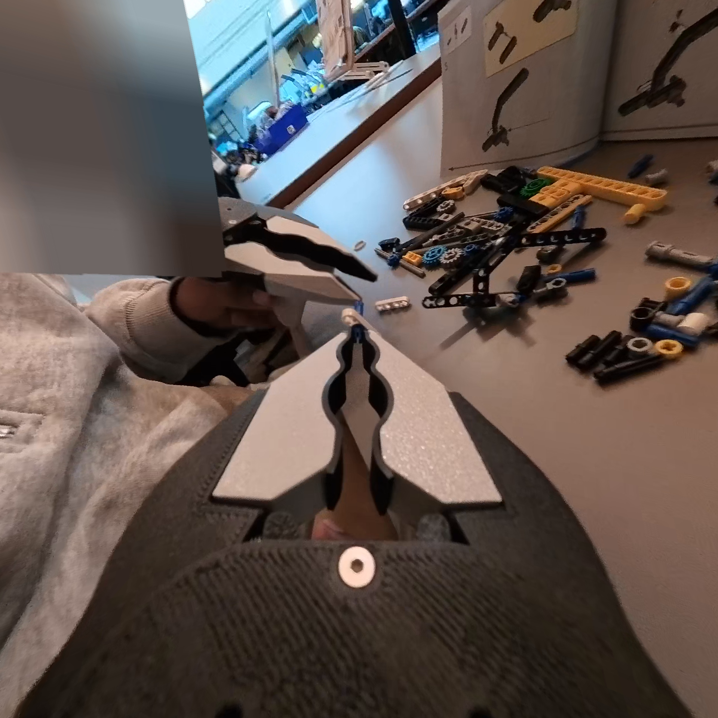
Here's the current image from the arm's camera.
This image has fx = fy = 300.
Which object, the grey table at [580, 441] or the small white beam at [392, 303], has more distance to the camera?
The small white beam is farther.
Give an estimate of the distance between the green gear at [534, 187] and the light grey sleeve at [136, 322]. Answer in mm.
I'd say 358 mm.
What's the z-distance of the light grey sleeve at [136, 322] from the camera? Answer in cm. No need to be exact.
The depth is 28 cm.
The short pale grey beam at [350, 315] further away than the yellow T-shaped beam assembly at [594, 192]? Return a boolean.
false
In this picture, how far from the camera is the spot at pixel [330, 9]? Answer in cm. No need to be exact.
Approximately 101 cm.
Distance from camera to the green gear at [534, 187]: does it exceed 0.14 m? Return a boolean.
true
